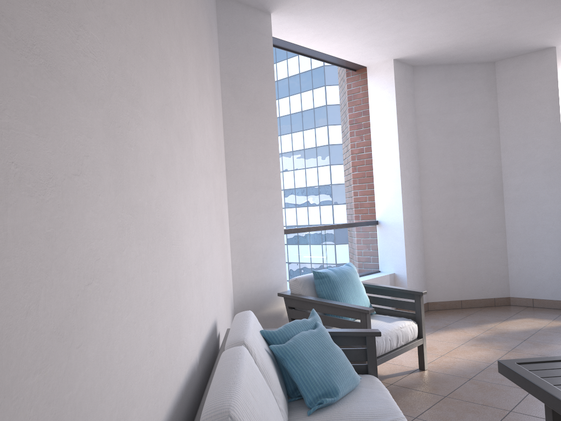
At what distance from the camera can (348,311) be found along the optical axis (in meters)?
3.23

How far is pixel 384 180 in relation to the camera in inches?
219

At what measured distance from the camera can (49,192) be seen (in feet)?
2.15

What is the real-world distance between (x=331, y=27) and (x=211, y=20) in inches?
62.9

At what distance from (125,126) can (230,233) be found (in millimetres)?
2576

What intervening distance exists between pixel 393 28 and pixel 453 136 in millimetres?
1805

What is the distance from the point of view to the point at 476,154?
577cm

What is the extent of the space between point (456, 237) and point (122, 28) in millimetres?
5340

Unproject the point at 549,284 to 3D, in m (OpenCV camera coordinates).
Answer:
(3.03, 0.84, 5.47)

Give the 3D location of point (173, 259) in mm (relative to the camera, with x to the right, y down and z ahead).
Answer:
(-322, 148, 1469)

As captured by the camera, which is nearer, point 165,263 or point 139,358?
point 139,358

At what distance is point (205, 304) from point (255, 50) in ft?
8.04

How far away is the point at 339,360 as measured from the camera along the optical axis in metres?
2.21

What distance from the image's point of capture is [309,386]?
6.72 ft

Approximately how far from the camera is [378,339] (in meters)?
3.26

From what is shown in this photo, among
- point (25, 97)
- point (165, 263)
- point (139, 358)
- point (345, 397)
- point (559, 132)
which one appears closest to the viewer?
point (25, 97)

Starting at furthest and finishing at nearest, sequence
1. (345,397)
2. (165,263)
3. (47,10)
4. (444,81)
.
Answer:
(444,81)
(345,397)
(165,263)
(47,10)

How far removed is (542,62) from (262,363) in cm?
516

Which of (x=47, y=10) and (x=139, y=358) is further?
(x=139, y=358)

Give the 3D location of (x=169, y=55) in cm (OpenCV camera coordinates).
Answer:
(-36, -51, 160)

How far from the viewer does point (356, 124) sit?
5.80m

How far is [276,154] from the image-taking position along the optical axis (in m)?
3.99
